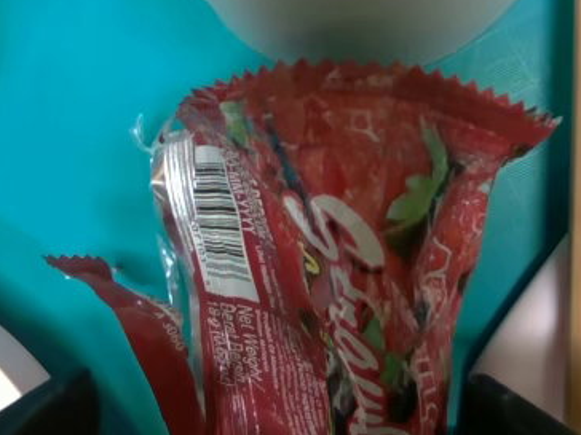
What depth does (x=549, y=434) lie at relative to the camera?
0.232 feet

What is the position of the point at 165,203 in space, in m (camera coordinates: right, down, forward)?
(-0.028, -0.003, 0.114)

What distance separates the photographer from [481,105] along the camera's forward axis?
0.070 m

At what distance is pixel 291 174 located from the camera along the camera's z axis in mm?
67

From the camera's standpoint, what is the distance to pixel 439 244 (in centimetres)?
6.9

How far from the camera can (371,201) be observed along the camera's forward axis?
0.205 ft

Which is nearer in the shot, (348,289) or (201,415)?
(348,289)

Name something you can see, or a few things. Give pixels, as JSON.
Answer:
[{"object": "crumpled red wrapper", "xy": [316, 322]}]

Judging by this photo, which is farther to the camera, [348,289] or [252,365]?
[252,365]

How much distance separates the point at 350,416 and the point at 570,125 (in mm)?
72

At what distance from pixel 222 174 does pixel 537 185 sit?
62 mm

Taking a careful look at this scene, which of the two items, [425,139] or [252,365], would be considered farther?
[252,365]

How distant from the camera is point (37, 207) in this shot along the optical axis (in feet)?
0.429

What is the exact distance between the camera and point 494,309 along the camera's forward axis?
0.109m

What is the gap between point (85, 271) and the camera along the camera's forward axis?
0.113m

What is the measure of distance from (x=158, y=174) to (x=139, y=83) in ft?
0.077

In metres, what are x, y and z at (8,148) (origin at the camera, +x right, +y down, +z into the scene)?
(-0.072, -0.018, 0.130)

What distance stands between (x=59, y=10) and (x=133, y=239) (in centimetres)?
5.8
